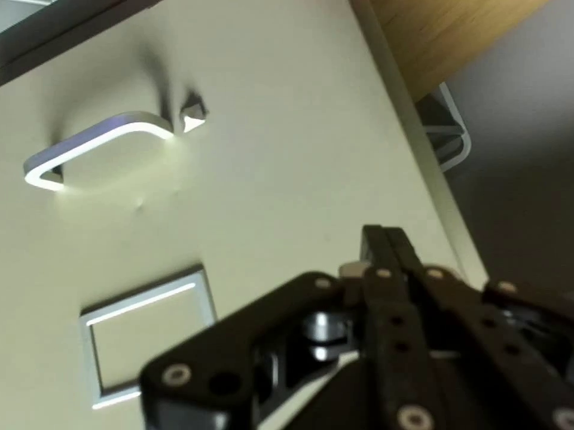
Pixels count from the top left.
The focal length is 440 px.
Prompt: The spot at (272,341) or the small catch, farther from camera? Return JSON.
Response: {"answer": "small catch"}

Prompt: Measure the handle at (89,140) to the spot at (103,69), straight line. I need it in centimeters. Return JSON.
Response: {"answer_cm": 7.7}

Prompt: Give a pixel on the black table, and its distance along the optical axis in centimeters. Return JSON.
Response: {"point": null, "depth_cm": null}

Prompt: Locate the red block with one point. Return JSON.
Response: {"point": null}

